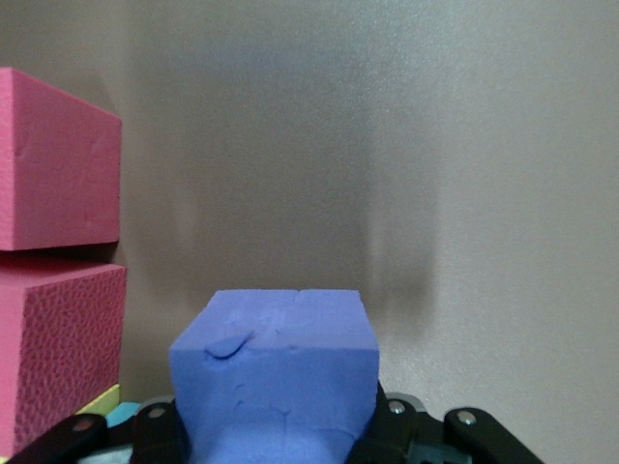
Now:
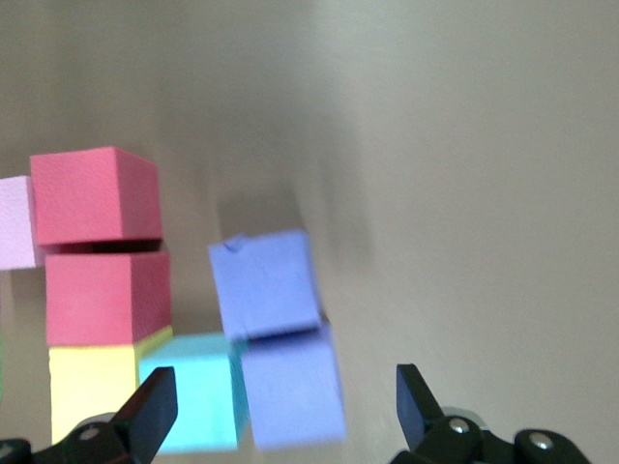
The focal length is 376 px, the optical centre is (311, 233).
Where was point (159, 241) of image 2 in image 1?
[110, 245]
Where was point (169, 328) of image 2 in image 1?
[114, 391]
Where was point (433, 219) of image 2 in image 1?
[582, 275]
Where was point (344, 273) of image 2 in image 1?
[412, 343]
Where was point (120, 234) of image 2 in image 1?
[9, 242]
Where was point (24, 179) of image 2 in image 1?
out of view
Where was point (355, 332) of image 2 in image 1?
hidden
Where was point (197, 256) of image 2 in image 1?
[171, 279]
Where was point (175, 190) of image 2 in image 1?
[147, 166]
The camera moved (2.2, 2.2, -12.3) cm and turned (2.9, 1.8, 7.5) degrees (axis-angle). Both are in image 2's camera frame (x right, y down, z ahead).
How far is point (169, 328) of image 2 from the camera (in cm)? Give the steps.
In image 1: (114, 391)
Lens distortion: small
With the camera's turn undone = (114, 391) rotated by (-2.9, -1.8, -7.5) degrees = (118, 443)
Disparity in y = 443 - 328 = 115 px
Pixels from centre = 443 - 233 = 210 px
Depth = (focal length * move down - pixels from centre * move ahead) / disparity = (376 * 2.2 - 210 * (-12.3)) / 115 = (827.2 - (-2583)) / 115 = 3410.2 / 115 = 29.7 cm
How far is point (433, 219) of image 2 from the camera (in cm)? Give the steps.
In image 1: (582, 275)
Lens distortion: small
With the camera's turn undone = (582, 275) rotated by (-2.9, -1.8, -7.5) degrees = (570, 259)
Disparity in x = 570 - 433 = 137 px
Pixels from centre = 570 - 311 = 259 px
Depth = (focal length * move right - pixels from centre * move ahead) / disparity = (376 * 2.2 - 259 * (-12.3)) / 137 = (827.2 - (-3185.7)) / 137 = 4012.9 / 137 = 29.3 cm
